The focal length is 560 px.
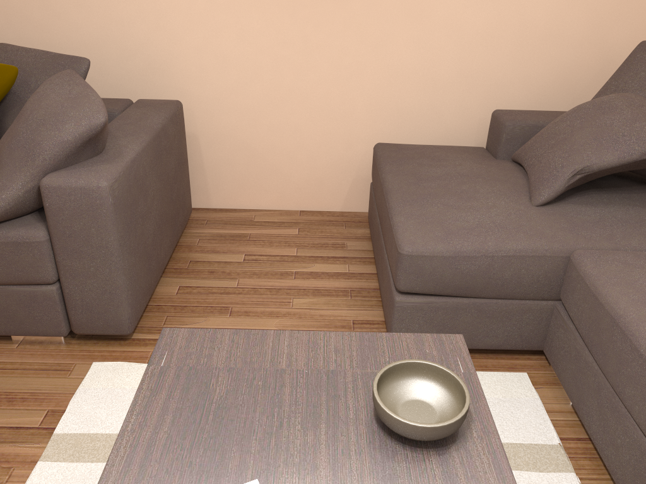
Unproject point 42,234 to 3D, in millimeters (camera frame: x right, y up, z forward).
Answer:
(-1069, 30, 2132)

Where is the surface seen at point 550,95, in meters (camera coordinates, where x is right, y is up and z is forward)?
(1.35, 0.87, 3.31)

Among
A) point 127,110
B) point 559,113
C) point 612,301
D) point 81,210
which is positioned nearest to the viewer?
point 612,301

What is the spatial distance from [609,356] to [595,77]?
6.85 ft

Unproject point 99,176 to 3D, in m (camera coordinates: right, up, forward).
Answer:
(-0.82, 0.24, 2.06)

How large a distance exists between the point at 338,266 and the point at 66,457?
161 centimetres

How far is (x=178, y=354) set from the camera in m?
1.49

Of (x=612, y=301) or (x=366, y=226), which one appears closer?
(x=612, y=301)

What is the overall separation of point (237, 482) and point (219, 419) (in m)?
0.18

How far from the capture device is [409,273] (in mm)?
2172

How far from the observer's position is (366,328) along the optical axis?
8.36 feet

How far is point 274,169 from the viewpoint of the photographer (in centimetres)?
353

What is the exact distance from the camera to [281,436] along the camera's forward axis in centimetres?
125

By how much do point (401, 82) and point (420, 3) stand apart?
433mm

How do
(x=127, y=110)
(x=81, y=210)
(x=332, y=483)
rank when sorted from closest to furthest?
(x=332, y=483), (x=81, y=210), (x=127, y=110)

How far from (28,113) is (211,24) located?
1.29 meters

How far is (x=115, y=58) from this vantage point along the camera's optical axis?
3.21 m

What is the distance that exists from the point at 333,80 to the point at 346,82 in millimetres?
79

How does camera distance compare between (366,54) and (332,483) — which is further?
(366,54)

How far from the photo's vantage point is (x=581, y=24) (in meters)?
3.13

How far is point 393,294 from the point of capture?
2.27 m

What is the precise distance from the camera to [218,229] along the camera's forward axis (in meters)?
3.38

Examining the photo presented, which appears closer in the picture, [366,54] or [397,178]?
[397,178]
